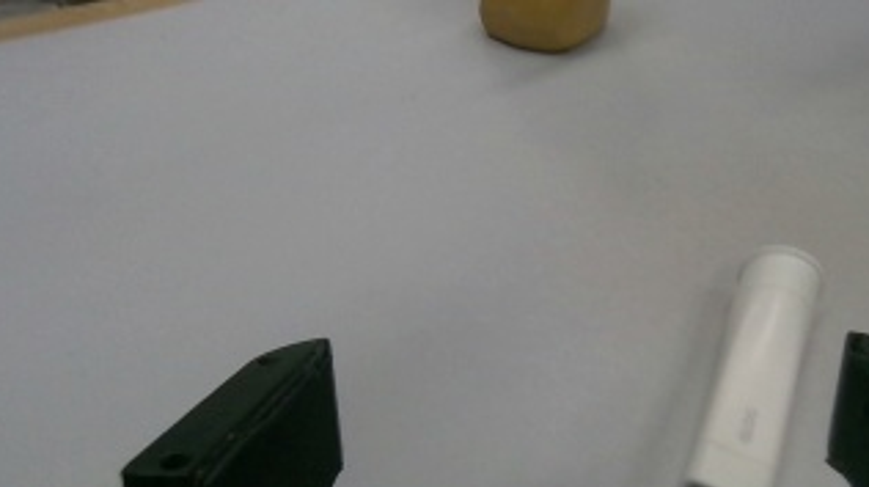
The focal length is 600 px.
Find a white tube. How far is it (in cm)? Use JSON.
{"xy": [757, 386], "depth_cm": 15.6}
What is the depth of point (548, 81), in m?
0.309
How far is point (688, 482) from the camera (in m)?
0.140
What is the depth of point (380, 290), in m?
0.203
